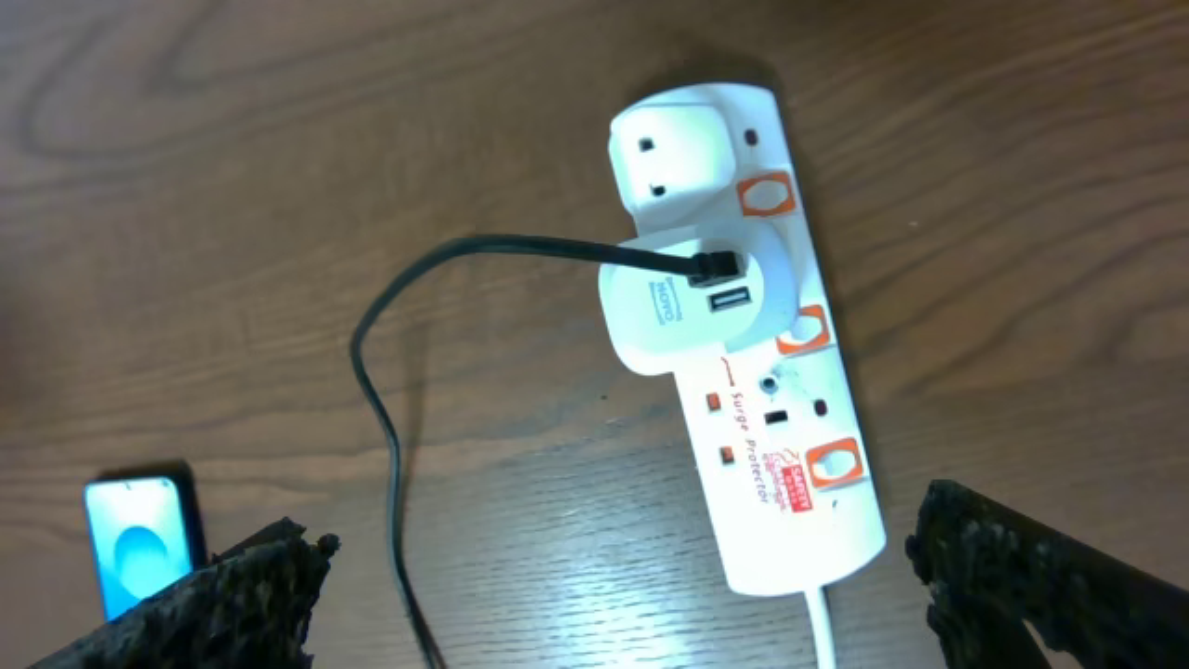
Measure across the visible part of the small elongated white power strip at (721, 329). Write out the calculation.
Physical size ≈ 20.5 cm
Edges: (660, 93), (791, 593)
Size in the image = √((791 − 660)² + (593 − 93)²) = 517 px
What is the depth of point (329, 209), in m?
0.309
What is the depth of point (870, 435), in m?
0.253
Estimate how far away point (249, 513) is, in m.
0.335
